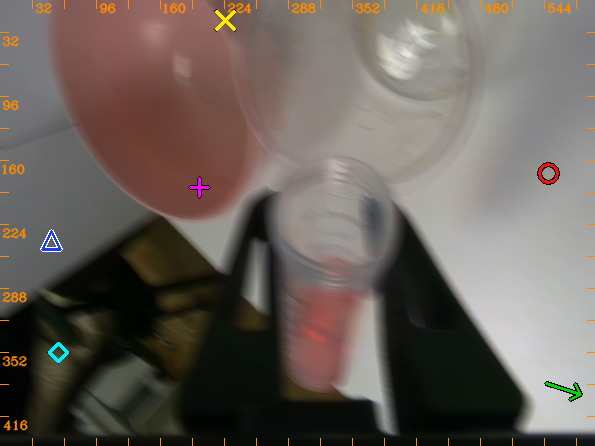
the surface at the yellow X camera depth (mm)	168
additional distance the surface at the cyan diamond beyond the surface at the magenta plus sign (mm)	800
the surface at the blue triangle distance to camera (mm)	572
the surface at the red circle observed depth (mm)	209
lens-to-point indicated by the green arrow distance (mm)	264
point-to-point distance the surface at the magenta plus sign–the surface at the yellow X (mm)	125
